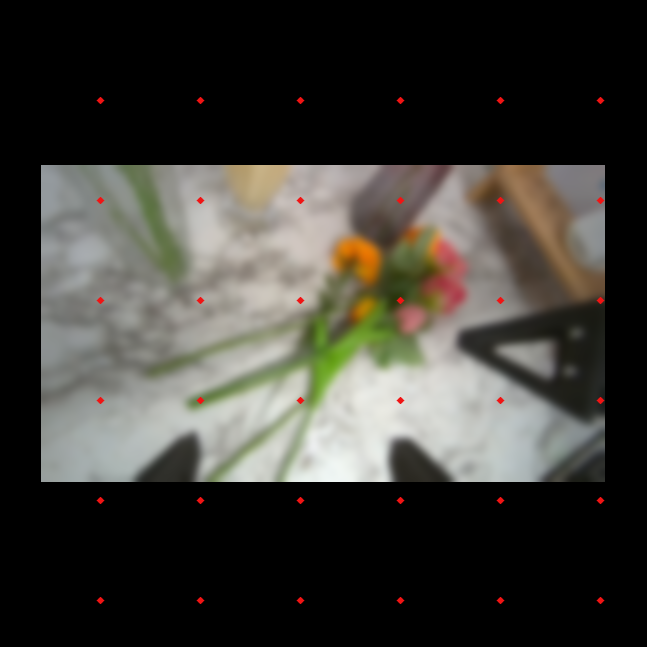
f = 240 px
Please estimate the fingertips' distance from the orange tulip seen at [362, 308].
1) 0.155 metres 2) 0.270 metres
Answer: 2)
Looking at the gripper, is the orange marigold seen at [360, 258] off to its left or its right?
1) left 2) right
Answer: 2)
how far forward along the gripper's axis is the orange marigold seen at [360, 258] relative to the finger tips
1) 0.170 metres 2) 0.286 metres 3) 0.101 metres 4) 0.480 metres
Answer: 2)
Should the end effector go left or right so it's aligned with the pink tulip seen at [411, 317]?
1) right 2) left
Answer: 1)
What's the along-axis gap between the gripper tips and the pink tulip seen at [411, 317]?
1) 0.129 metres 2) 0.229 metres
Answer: 2)
